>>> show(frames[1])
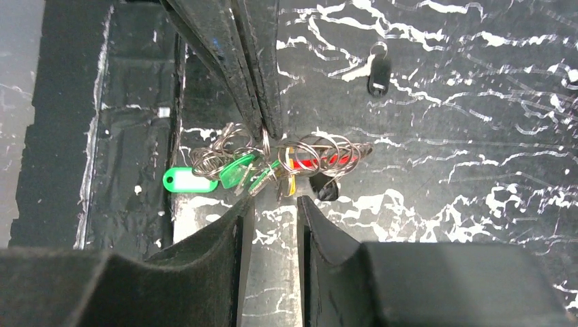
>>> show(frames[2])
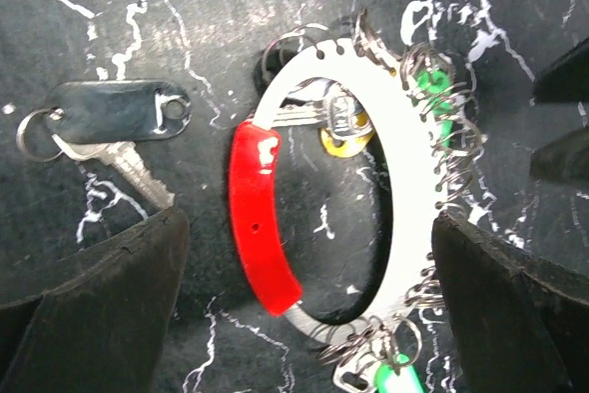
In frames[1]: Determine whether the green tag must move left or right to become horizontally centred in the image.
right
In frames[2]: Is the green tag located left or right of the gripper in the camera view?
right
